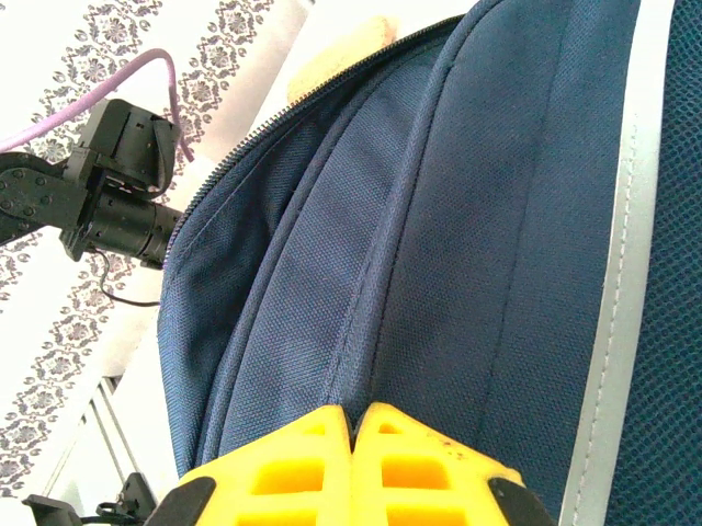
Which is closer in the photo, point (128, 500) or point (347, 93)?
point (347, 93)

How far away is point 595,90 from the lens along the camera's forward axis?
0.142m

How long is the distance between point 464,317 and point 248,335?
0.058 meters

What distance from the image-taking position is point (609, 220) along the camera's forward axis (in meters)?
0.126

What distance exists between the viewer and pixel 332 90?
0.136 m

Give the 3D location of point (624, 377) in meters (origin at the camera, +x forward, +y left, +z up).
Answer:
(0.112, -0.072, -0.029)

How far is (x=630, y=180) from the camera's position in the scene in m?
0.129

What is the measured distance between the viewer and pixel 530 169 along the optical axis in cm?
13.3

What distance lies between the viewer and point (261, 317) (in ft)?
0.382

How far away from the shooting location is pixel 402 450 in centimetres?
7.1

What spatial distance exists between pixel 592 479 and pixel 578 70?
0.418 ft

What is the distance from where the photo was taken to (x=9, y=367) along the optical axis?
24.20 inches

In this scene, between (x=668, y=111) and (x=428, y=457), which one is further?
(x=668, y=111)

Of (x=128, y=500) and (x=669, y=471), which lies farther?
(x=128, y=500)

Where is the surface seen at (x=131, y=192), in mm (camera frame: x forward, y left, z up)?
(376, 193, 66)

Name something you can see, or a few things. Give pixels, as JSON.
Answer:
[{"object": "zip", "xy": [263, 132]}]

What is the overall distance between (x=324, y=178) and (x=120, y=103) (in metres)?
0.310

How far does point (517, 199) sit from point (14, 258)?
0.673 meters
